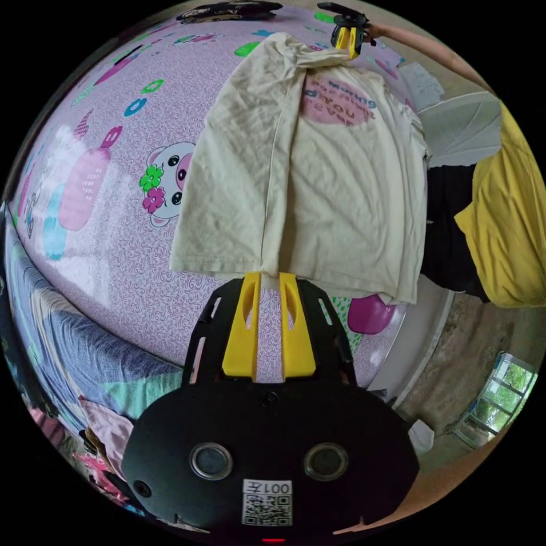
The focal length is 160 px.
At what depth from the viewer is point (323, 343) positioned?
72 millimetres

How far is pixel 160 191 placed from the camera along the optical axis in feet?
0.532

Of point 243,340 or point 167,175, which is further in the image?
point 167,175

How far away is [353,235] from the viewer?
0.208 m

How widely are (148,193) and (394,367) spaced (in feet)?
1.973

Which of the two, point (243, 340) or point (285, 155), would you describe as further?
point (285, 155)

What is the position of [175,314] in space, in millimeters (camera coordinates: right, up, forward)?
(-135, -56, 196)

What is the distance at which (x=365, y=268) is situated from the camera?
219 millimetres

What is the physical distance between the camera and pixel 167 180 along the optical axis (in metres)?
0.161

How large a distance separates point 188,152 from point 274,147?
11.2 cm

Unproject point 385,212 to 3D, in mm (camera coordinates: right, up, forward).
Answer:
(184, 101, 216)

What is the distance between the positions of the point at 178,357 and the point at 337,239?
295mm

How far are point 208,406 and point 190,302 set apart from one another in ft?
0.588

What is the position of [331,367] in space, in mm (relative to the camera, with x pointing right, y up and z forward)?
(26, -42, 61)

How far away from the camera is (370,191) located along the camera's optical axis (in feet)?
0.681

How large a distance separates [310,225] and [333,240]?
3.8 centimetres

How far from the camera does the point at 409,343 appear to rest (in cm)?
26.2

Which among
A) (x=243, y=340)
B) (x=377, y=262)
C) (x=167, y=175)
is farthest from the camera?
(x=377, y=262)

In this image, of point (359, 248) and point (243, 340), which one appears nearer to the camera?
point (243, 340)

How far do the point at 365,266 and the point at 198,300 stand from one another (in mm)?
242

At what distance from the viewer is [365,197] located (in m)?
0.205

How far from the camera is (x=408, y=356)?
0.890ft

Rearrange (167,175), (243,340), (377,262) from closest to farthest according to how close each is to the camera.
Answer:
(243,340) → (167,175) → (377,262)
